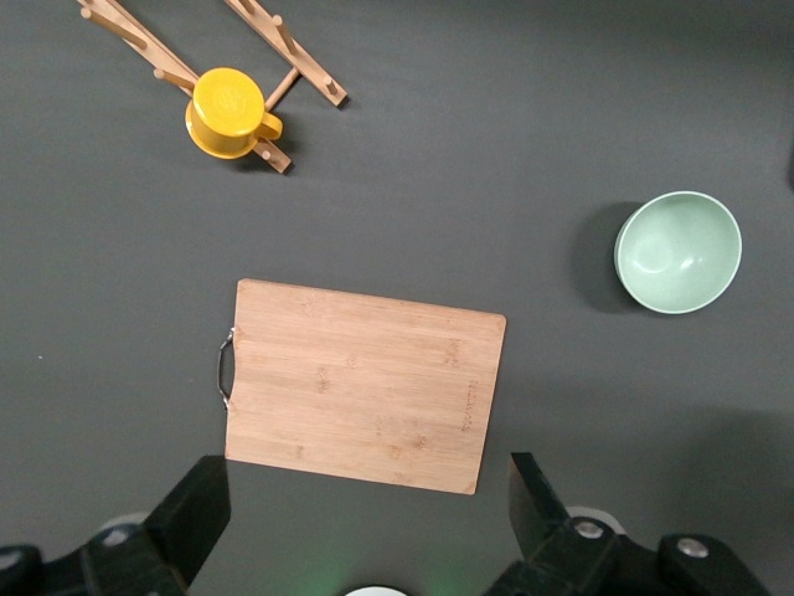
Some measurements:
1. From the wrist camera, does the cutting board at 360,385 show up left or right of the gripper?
left
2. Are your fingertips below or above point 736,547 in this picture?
above
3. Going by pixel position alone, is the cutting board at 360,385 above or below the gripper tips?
above
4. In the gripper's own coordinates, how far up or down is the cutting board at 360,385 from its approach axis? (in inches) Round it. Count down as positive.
3
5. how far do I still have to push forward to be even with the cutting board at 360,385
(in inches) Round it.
17
